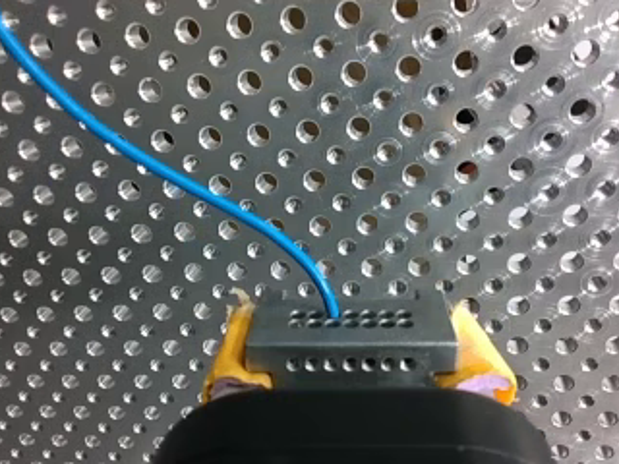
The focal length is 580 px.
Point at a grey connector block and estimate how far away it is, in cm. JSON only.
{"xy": [382, 347], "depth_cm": 11.8}
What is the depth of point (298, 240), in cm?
24.7
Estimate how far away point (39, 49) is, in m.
0.23
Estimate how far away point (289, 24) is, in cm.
21.3
